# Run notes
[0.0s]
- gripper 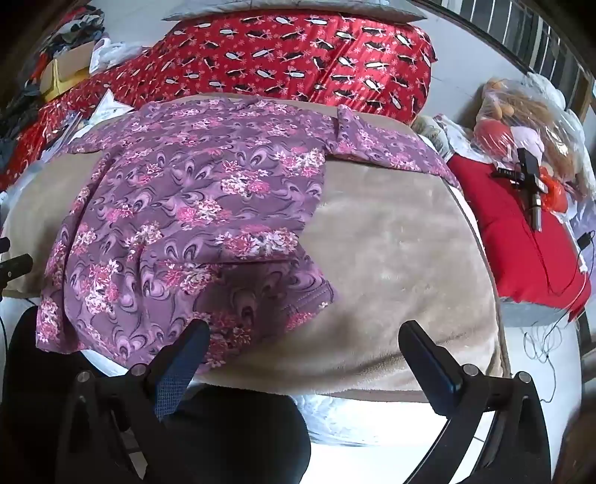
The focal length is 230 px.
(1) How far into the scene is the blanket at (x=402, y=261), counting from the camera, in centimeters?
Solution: 22.3 cm
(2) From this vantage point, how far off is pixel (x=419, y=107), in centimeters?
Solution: 47.5 cm
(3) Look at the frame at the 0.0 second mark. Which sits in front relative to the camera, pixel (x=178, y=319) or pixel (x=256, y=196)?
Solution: Pixel (x=178, y=319)
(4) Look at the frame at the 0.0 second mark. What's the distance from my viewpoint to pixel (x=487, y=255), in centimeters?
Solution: 35.7 cm
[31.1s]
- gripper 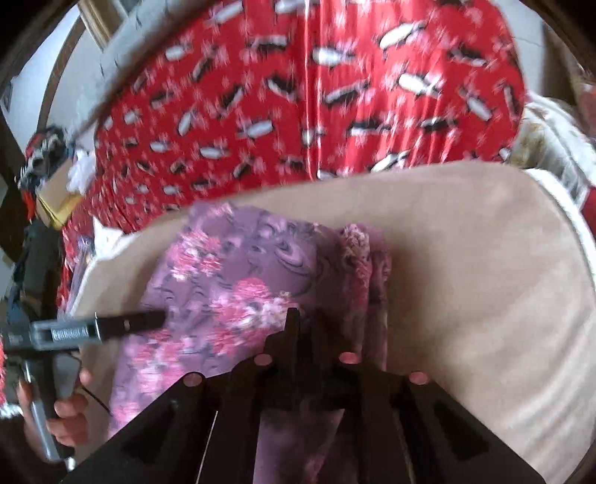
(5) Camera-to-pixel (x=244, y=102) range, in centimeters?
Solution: 23.0 cm
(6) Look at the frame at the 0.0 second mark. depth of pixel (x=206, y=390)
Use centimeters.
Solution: 17.5 cm
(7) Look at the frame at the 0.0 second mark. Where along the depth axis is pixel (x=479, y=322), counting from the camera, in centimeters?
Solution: 18.7 cm
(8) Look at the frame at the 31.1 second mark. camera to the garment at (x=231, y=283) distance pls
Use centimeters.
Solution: 14.7 cm
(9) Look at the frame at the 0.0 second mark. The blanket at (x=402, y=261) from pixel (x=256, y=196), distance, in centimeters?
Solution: 17.6 cm
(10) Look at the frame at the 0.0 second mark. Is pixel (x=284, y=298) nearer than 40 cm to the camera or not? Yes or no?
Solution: Yes
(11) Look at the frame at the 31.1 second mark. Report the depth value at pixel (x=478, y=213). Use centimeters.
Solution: 13.2 cm
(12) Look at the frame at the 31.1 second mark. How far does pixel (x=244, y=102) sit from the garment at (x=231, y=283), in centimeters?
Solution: 22.3 cm
